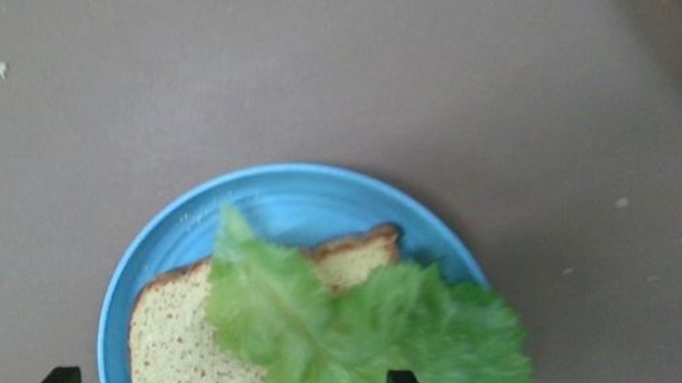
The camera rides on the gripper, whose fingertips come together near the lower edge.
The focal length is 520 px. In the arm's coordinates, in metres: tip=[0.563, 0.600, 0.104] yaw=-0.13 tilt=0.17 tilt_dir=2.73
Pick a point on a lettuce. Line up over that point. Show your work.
Lettuce: pixel (326, 348)
Where the gripper would land: (275, 314)
Gap right in the picture ~ 0.022 m
Gap up in the picture ~ -0.015 m
Picture right, in the arm's axes = (cos(yaw), sin(yaw)) = (cos(-0.13), sin(-0.13)) = (0.992, -0.130)
Picture up, in the arm's axes = (-sin(yaw), cos(yaw)) = (0.130, 0.992)
Move = gap right * picture right + gap up * picture up = 0.022 * (0.992, -0.130) + (-0.015) * (0.130, 0.992) = (0.020, -0.018) m
Target = tip + move = (0.563, 0.600) + (0.020, -0.018) = (0.583, 0.582) m
Length of the move = sqrt(0.020**2 + (-0.018)**2) = 0.027 m
Lined up to begin with (within 0.02 m)? 0.027 >= 0.02, so no
